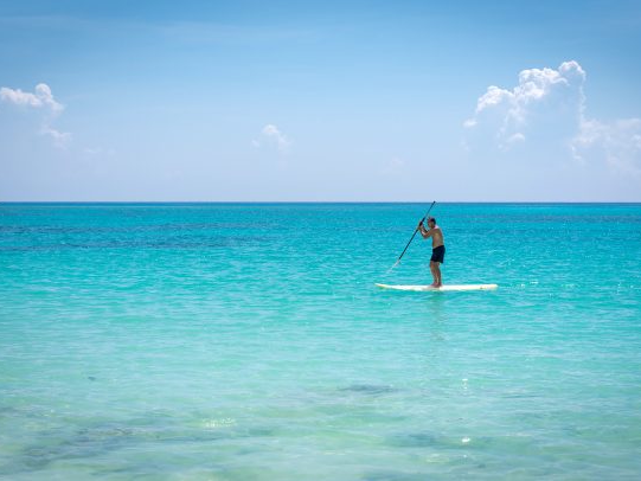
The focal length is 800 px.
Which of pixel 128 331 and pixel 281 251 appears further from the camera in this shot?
pixel 281 251

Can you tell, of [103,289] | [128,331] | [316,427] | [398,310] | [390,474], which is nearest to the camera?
[390,474]

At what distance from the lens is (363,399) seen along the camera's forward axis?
428 inches

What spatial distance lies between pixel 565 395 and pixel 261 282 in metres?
18.2

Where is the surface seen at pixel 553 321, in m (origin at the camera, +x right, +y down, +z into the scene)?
(5.38, 1.87, 18.43)

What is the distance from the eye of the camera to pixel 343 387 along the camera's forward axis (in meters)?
11.6

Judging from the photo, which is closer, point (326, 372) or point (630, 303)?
point (326, 372)

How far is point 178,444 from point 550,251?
146 ft

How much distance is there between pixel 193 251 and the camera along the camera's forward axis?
49.3 m

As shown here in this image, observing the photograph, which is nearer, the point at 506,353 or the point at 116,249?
the point at 506,353

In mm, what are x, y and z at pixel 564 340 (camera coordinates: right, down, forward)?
(4823, 1979, 15794)

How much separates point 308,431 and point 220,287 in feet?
57.4

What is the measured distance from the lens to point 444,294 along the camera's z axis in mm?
24382

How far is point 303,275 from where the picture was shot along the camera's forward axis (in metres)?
31.4

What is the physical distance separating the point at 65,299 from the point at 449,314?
11.0 meters

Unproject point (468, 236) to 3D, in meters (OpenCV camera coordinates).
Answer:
(14.51, -0.40, 78.34)

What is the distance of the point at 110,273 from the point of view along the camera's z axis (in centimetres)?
3255

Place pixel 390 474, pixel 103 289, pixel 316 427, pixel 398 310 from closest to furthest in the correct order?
1. pixel 390 474
2. pixel 316 427
3. pixel 398 310
4. pixel 103 289

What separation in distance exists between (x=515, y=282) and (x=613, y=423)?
18903 mm

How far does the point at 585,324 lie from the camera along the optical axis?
18065 millimetres

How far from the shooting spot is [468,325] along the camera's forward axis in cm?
1807

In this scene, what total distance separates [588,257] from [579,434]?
120 feet

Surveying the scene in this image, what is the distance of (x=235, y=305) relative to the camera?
2158 cm
